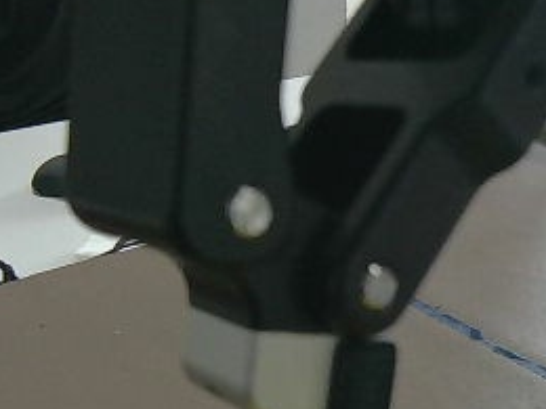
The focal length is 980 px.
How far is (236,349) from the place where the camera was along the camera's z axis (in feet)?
0.410

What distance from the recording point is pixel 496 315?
2.109 ft

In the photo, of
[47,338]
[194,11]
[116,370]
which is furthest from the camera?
[47,338]

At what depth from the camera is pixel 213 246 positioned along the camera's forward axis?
0.113 metres

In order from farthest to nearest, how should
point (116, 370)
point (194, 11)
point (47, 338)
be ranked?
point (47, 338) > point (116, 370) > point (194, 11)

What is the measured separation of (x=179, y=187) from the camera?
4.28 inches

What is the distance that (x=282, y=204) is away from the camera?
0.383ft

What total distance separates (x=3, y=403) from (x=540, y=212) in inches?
18.27

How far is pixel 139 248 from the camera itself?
77.3 centimetres

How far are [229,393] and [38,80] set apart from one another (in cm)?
166.9

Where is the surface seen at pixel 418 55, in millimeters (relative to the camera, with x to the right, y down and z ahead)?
(19, -20, 130)

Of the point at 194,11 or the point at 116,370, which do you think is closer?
the point at 194,11

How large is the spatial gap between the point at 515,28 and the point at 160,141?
4.7 centimetres

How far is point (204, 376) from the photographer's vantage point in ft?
0.432

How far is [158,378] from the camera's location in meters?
0.589

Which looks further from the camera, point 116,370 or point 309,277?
point 116,370

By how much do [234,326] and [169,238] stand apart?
0.059 feet

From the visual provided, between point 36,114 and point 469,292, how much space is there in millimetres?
1217

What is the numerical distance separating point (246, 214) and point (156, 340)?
1.745 ft

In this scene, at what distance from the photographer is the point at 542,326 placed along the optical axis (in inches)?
24.68

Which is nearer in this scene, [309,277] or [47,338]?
[309,277]

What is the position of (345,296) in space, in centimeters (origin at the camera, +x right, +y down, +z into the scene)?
(0.9, 1.1, 11.9)

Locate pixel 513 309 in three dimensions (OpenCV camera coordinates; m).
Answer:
(0.164, 0.071, 0.652)
